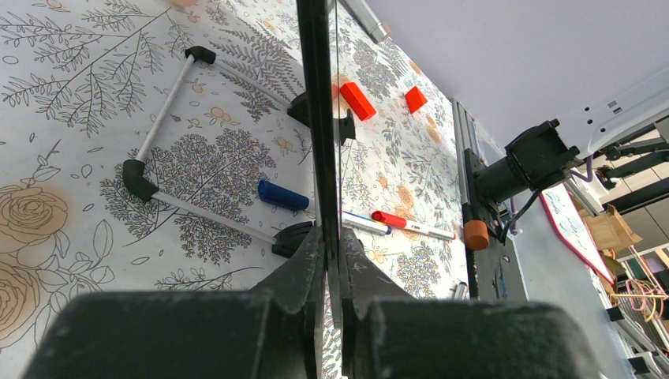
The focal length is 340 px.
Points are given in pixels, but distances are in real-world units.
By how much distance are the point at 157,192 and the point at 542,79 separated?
0.825 meters

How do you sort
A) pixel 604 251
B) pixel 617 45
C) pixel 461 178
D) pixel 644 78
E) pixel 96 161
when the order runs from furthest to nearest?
pixel 604 251 > pixel 617 45 > pixel 461 178 > pixel 644 78 > pixel 96 161

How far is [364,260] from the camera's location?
4.03 inches

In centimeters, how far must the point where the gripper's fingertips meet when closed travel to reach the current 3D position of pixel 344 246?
3.6

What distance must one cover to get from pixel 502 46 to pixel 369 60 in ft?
1.160

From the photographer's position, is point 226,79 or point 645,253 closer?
point 226,79

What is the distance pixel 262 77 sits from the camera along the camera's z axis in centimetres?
33.2

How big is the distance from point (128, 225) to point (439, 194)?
384 mm

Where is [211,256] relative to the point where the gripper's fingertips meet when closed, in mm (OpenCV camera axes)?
(-73, 19, 54)

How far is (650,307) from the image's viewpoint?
3.455 m

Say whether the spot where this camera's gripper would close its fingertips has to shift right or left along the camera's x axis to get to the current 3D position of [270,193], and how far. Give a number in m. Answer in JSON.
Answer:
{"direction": "left", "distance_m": 0.047}

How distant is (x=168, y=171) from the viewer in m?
0.213

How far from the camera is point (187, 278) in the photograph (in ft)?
0.615

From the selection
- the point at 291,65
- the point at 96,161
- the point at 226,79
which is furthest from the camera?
the point at 291,65

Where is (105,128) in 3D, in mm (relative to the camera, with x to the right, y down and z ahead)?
(-137, -39, 199)

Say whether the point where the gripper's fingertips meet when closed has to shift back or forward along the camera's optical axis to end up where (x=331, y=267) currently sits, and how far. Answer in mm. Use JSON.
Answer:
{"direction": "back", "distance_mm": 32}

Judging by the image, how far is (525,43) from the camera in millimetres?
707

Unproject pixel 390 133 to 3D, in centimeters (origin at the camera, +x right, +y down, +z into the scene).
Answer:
(7.4, -8.1, 46.4)

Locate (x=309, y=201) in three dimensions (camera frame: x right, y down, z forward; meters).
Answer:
(-0.022, 0.007, 0.284)

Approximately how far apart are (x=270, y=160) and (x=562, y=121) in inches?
16.64

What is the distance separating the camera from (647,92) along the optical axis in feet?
1.349

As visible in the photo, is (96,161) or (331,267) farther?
(96,161)

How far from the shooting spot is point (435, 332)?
32 millimetres

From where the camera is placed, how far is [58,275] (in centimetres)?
15.0

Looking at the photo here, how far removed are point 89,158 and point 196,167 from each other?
6.0cm

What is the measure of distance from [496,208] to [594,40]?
1.447 ft

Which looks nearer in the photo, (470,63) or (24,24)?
(24,24)
